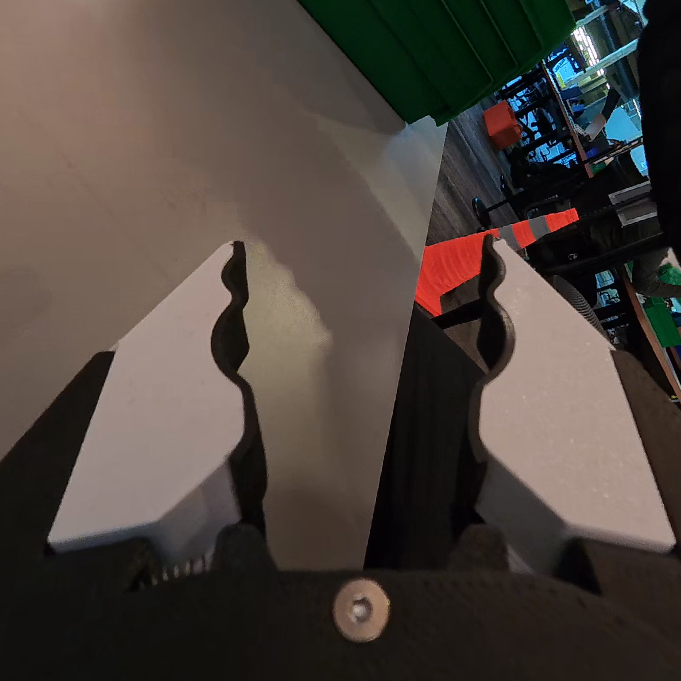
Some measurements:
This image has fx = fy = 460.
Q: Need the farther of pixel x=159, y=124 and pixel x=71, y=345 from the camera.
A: pixel x=159, y=124
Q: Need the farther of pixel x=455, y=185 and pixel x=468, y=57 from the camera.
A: pixel x=455, y=185
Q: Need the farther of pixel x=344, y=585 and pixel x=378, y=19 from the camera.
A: pixel x=378, y=19
